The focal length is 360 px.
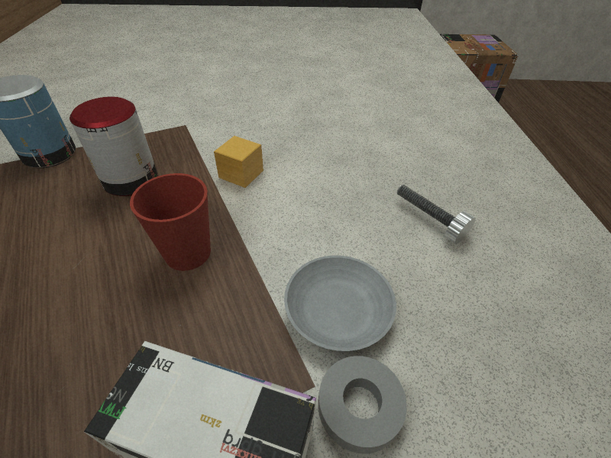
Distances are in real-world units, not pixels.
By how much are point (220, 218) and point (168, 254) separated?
100 mm

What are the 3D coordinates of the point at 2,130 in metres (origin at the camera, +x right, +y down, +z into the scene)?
(-0.409, -0.134, 0.488)

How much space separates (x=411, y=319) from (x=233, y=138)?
338mm

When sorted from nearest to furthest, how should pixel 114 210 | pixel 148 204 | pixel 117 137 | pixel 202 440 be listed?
pixel 202 440 → pixel 148 204 → pixel 117 137 → pixel 114 210

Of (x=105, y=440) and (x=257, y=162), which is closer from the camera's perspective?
(x=105, y=440)

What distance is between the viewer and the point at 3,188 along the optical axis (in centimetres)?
49.8

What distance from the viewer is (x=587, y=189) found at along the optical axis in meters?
1.70

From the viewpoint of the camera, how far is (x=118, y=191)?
482 mm

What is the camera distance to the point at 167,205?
0.40 metres

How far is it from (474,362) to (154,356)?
11.05 inches

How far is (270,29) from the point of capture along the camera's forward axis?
0.99 meters

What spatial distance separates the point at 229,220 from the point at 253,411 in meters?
0.27

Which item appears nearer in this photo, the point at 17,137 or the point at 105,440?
the point at 105,440

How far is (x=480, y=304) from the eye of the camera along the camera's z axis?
0.38 meters

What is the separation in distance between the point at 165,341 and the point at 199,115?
1.442ft

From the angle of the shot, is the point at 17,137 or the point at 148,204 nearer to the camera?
the point at 148,204

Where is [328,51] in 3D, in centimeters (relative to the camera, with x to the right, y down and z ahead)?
(5.5, -43.3, 88.0)

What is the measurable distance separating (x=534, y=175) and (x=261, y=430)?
1.746ft

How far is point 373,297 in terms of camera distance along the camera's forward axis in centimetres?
37.8

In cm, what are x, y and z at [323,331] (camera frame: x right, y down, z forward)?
(1.8, 10.0, 35.3)

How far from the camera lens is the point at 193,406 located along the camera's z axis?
23.8 centimetres

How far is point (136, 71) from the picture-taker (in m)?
0.78

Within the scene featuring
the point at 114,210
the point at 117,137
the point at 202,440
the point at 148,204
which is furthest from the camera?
the point at 114,210
